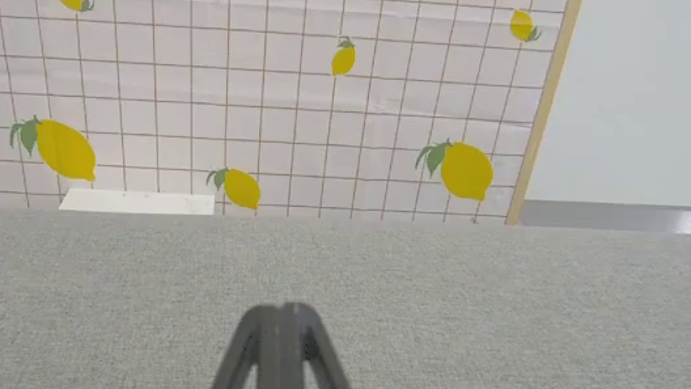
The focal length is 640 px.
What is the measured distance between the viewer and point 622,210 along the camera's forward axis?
126.4 centimetres

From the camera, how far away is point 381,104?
3.055 ft

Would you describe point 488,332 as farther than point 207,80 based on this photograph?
No

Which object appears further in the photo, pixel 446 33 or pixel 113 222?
pixel 446 33

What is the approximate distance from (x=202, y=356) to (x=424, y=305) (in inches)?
5.06

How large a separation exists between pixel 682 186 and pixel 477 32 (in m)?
0.60

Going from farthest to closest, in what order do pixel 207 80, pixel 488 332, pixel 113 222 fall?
pixel 207 80 → pixel 113 222 → pixel 488 332

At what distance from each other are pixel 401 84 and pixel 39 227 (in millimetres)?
616

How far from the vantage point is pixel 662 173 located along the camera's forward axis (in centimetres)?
124.6

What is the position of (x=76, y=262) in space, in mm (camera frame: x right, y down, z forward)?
(-157, 38, 354)

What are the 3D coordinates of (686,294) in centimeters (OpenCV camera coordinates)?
(20.2, 6.1, 40.7)

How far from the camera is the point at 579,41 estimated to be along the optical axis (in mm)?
1113

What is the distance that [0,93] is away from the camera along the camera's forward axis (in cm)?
83.9

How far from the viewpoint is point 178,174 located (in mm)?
929

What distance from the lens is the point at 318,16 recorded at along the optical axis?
0.87 m

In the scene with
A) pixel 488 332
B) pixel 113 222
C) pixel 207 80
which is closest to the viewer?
pixel 488 332

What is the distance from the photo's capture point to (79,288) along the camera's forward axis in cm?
32.7

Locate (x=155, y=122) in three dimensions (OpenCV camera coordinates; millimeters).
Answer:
(-268, -103, 890)

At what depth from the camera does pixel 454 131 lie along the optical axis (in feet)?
3.16

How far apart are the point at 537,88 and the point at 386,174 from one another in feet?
0.77

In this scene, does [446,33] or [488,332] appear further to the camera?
[446,33]

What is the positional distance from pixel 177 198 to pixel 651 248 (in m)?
0.64

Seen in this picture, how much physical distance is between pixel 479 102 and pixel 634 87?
14.34 inches
